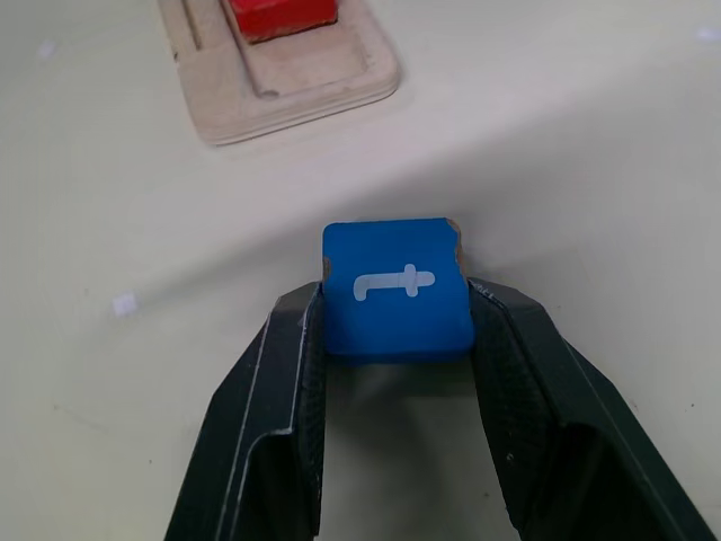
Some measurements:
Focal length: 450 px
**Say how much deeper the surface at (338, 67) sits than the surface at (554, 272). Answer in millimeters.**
25

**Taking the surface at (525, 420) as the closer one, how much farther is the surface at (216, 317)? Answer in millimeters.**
44

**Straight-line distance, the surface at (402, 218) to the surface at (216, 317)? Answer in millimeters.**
54

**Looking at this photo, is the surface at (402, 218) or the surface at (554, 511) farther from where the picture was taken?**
surface at (402, 218)

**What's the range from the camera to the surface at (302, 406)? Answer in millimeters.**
63

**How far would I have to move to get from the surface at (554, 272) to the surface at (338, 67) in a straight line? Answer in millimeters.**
86

